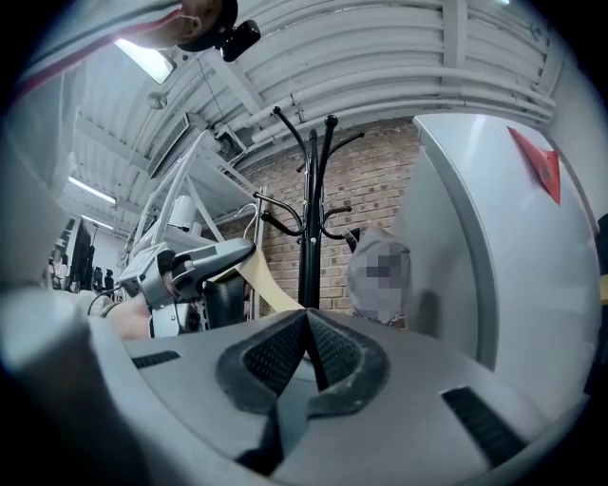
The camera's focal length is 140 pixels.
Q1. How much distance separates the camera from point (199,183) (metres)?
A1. The depth is 0.829 m.

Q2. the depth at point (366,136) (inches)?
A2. It's 39.4 in away.

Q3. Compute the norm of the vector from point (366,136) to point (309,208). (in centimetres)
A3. About 114.0 cm apart.

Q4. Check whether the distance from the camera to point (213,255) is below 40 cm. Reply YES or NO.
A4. YES

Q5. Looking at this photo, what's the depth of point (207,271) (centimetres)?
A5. It's about 14.3 cm away.

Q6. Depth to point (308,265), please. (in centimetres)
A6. About 33.5 cm from the camera.

